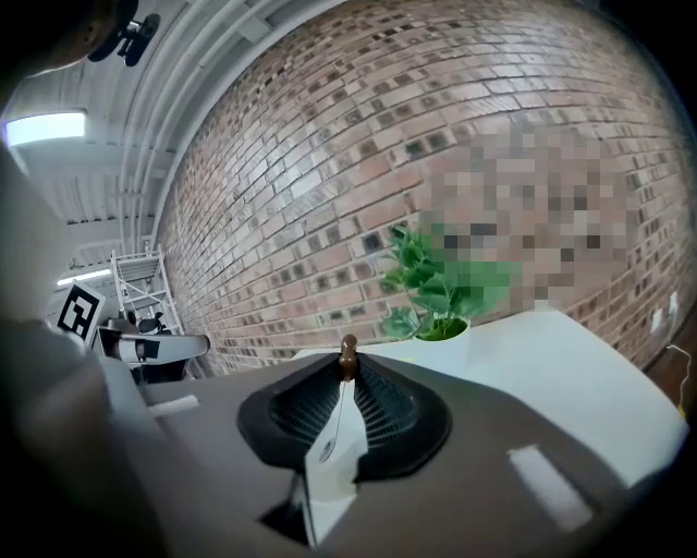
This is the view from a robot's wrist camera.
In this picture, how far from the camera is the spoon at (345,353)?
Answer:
Roughly 10.5cm.
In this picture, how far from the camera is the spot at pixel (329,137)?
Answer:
That's 40.1cm.
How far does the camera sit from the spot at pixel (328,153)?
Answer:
Looks like 41.2cm.
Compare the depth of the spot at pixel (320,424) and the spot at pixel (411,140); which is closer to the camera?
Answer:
The spot at pixel (320,424) is nearer the lens.
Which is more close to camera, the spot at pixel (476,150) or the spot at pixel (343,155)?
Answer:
The spot at pixel (476,150) is nearer the lens.
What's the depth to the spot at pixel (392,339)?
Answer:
Approximately 44.6cm.
